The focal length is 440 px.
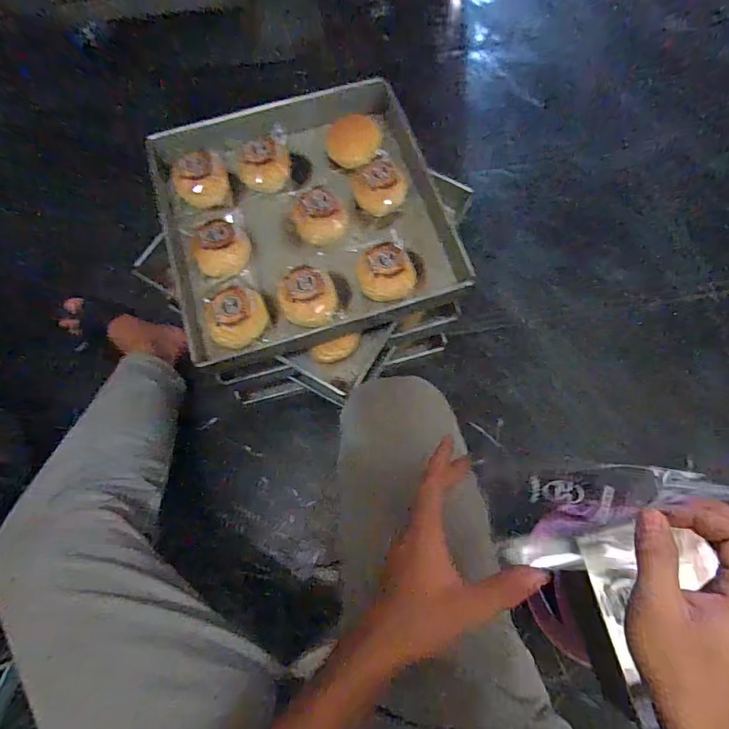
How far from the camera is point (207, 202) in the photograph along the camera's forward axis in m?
0.704

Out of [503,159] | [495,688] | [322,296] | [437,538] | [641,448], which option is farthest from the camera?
[503,159]

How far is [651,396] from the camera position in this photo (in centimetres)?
81.3

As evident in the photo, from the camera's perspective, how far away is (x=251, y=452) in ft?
2.738

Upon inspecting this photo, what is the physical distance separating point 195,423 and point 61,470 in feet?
0.797

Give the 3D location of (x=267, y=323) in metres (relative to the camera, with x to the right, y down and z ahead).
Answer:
(-0.142, -0.060, 0.644)

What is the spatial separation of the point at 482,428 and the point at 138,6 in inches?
41.07

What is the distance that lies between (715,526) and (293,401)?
2.251 ft

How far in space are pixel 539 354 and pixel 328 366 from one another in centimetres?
47.1

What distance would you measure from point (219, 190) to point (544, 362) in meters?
0.687

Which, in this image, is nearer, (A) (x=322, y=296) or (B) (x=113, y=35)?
(A) (x=322, y=296)

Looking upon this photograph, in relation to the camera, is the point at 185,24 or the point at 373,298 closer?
the point at 373,298

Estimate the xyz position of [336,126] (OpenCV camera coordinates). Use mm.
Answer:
(-46, -401, 740)

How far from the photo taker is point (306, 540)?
2.671 ft

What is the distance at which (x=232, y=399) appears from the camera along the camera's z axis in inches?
32.80

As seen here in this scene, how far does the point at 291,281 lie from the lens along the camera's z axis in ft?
2.098

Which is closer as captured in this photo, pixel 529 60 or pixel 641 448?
pixel 641 448

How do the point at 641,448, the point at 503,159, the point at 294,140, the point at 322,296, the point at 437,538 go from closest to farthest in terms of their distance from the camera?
the point at 437,538 → the point at 322,296 → the point at 294,140 → the point at 641,448 → the point at 503,159

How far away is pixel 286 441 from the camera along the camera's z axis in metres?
0.860

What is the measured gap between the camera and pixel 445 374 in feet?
3.024

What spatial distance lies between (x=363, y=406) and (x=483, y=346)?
46.0 cm

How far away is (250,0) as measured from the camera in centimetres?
93.5

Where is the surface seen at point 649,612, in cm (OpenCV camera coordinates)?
(18.6, 16.1, 28.6)
